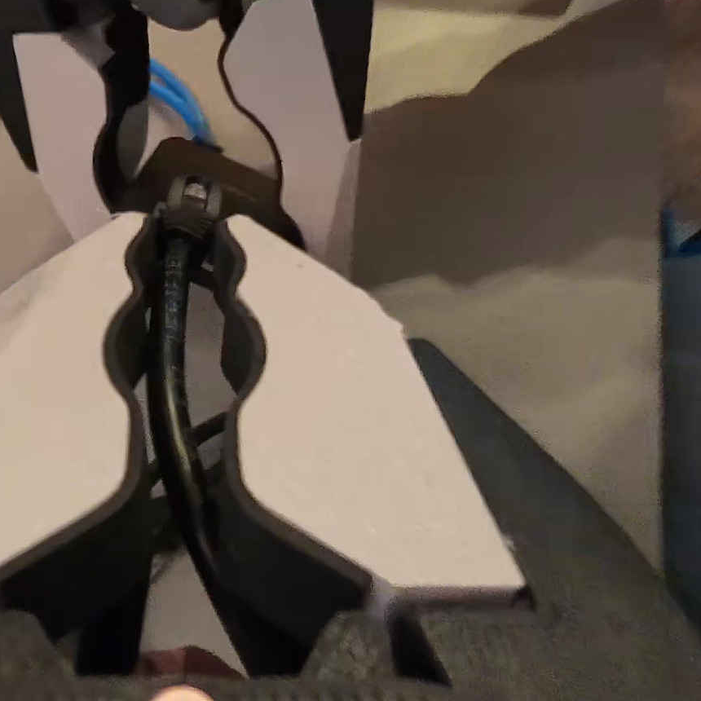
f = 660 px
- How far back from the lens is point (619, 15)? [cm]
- About 31.9 centimetres.
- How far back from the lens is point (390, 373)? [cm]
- About 9.2 centimetres.
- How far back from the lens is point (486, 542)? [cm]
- About 7.5 centimetres.
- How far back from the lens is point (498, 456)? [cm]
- About 8.4 centimetres.
